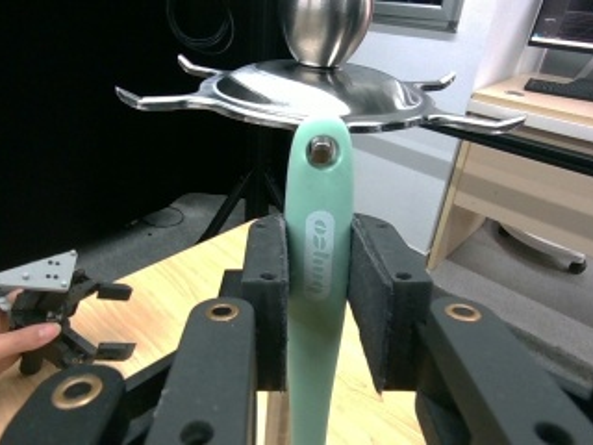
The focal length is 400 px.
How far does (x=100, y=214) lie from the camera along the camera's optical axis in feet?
5.45

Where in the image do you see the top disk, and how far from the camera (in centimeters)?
[308,88], 12.8 centimeters

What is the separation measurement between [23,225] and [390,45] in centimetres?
149.7

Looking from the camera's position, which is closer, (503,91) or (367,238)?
(367,238)

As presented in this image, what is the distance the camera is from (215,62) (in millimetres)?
1604

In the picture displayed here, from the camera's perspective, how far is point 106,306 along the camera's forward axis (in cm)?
58.4

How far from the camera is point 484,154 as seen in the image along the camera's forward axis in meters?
1.46

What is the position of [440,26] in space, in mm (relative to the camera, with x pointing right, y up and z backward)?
(476, 650, -1348)

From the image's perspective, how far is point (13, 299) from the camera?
15.52 inches

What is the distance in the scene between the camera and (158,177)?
71.28 inches

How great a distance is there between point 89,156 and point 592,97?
1.77 m

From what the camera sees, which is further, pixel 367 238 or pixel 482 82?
pixel 482 82

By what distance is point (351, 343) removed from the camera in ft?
1.83

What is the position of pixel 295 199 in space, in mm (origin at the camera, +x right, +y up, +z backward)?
(0, 6, -98)

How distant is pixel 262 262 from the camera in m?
0.08

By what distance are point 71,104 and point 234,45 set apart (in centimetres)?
64.5

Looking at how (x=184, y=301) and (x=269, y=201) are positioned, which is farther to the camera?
(x=269, y=201)

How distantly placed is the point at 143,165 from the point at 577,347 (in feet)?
5.87

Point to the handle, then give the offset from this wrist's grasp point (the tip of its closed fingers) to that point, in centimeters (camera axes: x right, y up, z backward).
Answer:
[317, 269], offset (0.0, -0.6, 0.9)
